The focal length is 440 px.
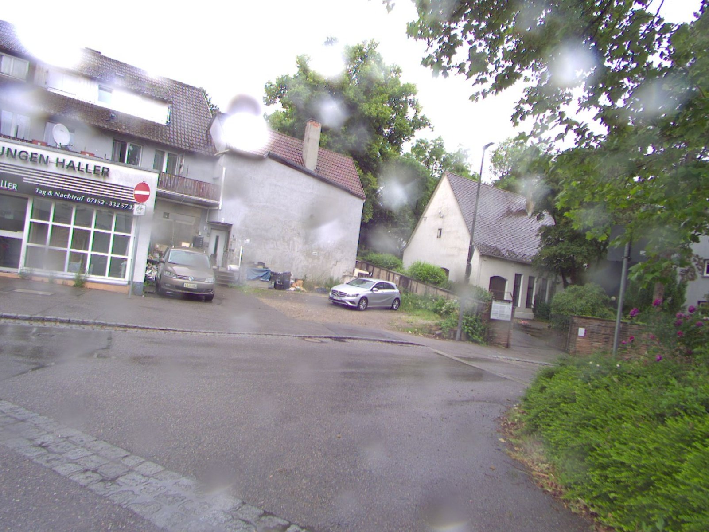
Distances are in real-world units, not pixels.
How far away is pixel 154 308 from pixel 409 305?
14183mm

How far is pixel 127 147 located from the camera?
23.2 meters

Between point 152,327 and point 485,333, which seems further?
point 485,333

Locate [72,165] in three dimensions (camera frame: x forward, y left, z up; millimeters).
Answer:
(13174, 8404, 2880)

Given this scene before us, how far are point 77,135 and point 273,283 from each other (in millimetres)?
11879

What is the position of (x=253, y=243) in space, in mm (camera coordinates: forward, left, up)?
(25588, 5881, 1271)

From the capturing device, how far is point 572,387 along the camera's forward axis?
16.4 feet

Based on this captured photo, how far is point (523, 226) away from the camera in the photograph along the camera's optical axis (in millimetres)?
35527

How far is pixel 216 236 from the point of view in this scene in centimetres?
2593

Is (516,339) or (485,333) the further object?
(516,339)

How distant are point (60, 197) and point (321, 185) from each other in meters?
16.6

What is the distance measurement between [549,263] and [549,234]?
1.90 metres

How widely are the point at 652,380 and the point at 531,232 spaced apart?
3377 cm

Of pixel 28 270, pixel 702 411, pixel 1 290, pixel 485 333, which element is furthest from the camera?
pixel 485 333

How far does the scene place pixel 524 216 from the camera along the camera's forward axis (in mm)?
36781

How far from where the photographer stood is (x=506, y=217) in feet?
115

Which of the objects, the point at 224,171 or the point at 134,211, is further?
the point at 224,171

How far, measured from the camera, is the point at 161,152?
79.6ft

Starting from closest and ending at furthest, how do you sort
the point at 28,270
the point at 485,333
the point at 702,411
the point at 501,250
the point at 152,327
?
the point at 702,411 → the point at 152,327 → the point at 28,270 → the point at 485,333 → the point at 501,250

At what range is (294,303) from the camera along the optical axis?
1900 centimetres

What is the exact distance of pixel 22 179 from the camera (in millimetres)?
12414

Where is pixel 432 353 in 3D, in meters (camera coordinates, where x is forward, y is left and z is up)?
(13.13, -2.35, -2.54)

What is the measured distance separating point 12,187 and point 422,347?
41.4 ft
